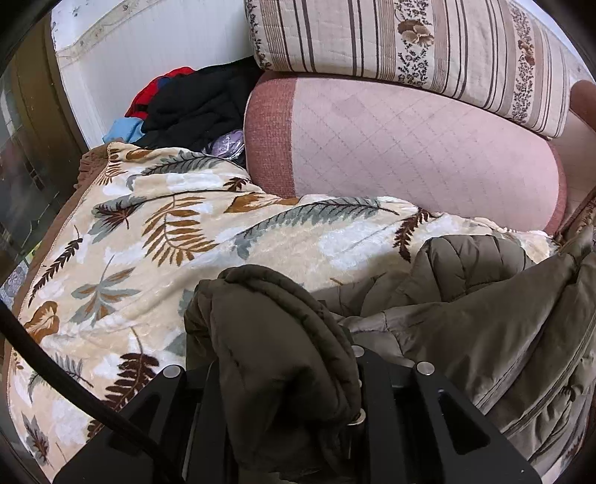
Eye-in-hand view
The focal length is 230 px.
Estimate depth: the spot at pixel (268,209). I need it in centimeters. A rough figure will do.
Answer: 35 centimetres
What's the depth to the spot at pixel (146,339), in centimeters? A rough figure will do.
Answer: 22 centimetres
Please report the distance between the lens and the spot at pixel (155,85). I need it in centimeters. A rough figure will do.
Answer: 42 centimetres
Where along the depth axis is the spot at pixel (222,267), counting from the camera, in centimeters? A rough figure will do.
Answer: 29 centimetres
Camera-to-spot at pixel (472,211) range, in centimeters? A rough figure will do.
Answer: 34 centimetres
How far is the spot at pixel (235,363) from where the picture was taken, in centimeters? A rough figure will do.
Answer: 6 centimetres
